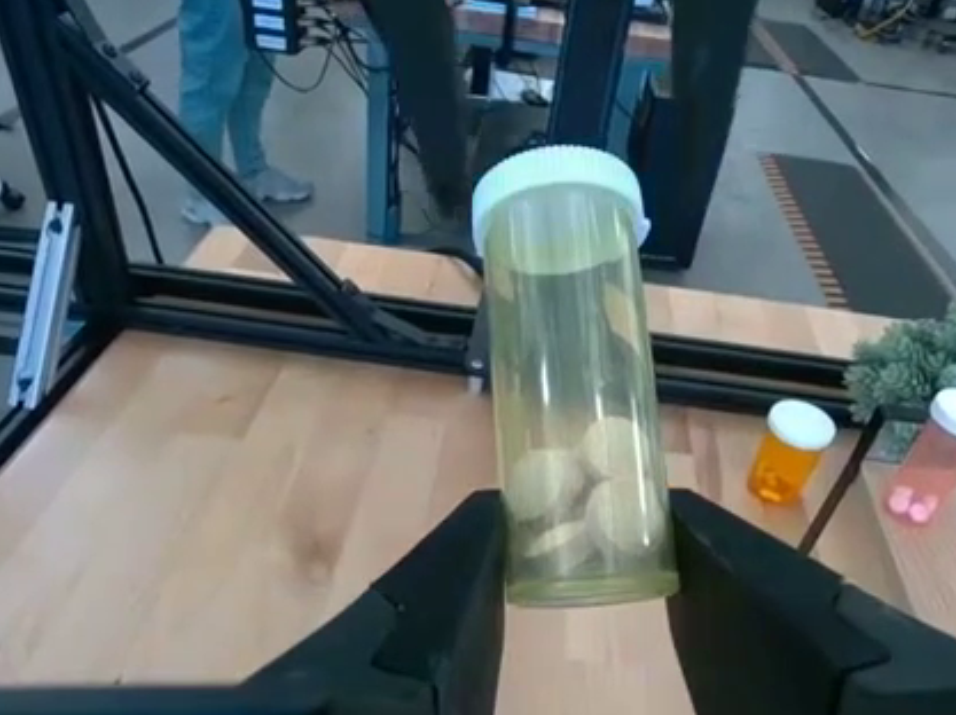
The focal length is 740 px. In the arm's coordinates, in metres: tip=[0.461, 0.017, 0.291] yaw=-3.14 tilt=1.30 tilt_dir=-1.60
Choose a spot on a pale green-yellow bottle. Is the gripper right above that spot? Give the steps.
Pale green-yellow bottle: at (578, 402)
Going straight down, the gripper lands at: (598, 521)
Error right in the image ~ -0.006 m
Error up in the image ~ 0.003 m
Image right, in the arm's axes = (cos(yaw), sin(yaw)) = (cos(-3.14), sin(-3.14)) = (-1.000, -0.002)
Image up, in the arm's axes = (-sin(yaw), cos(yaw)) = (0.002, -1.000)
Move = error right * image right + error up * image up = -0.006 * (-1.000, -0.002) + 0.003 * (0.002, -1.000) = (0.006, -0.003) m
New position = tip + move = (0.461, 0.017) + (0.006, -0.003) = (0.467, 0.014) m
Distance to move = sqrt(0.006**2 + (-0.003)**2) = 0.007 m
Lined up (within 0.02 m)? 0.007 < 0.02, so yes
